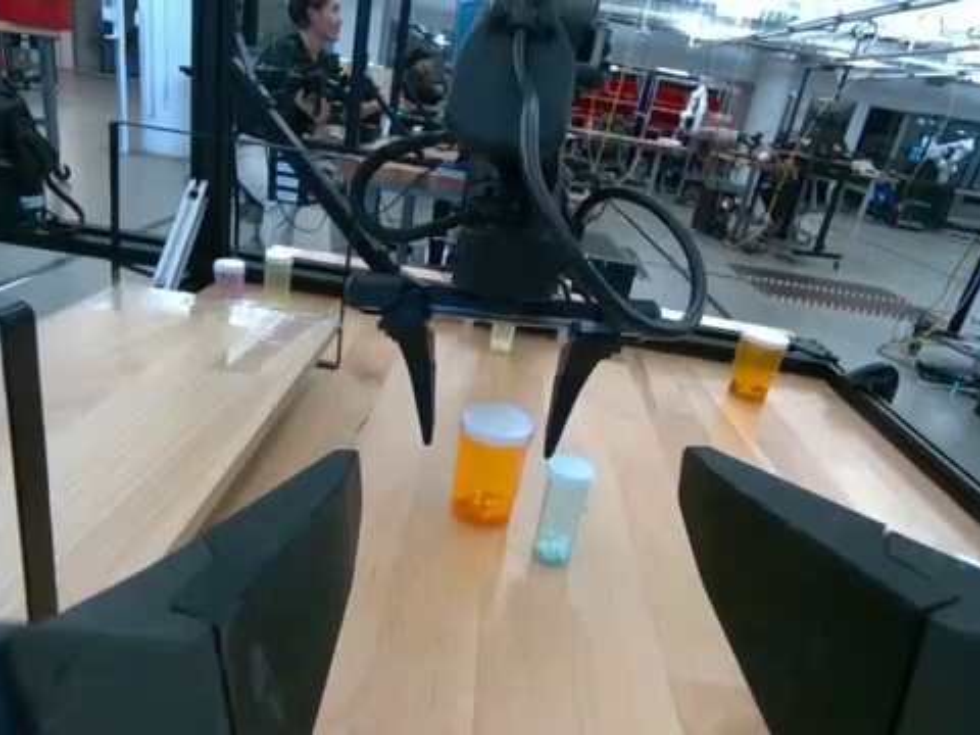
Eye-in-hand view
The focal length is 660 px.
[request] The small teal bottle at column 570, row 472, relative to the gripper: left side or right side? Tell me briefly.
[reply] Looks like right.
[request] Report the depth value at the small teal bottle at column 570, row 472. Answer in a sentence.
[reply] I'd estimate 0.366 m.
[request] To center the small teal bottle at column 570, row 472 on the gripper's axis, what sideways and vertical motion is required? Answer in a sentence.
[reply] Move 0.043 m to the right and 0.129 m down.
